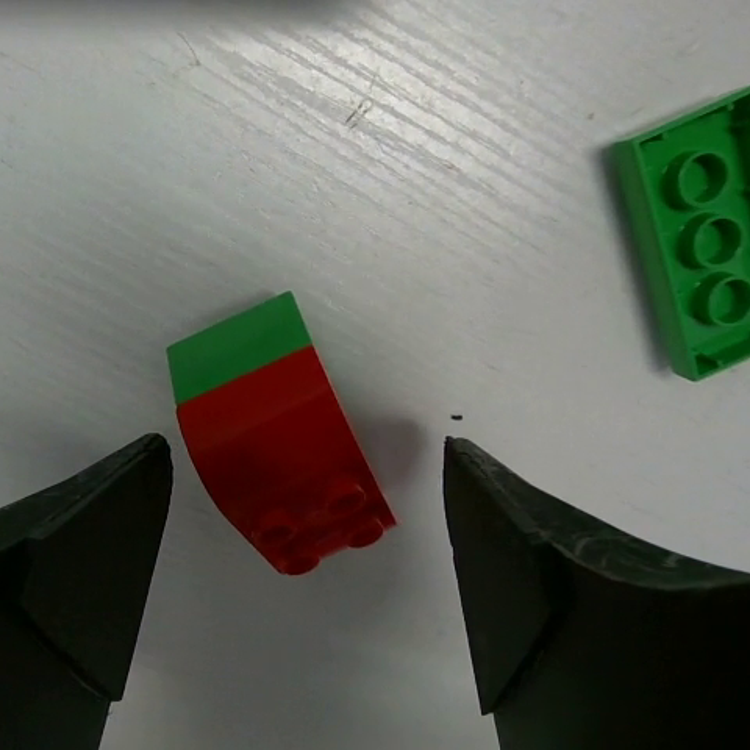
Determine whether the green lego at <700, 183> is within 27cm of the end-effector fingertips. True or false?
true
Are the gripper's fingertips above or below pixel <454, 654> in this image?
above
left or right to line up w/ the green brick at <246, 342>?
left
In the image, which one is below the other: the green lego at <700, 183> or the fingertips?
the fingertips
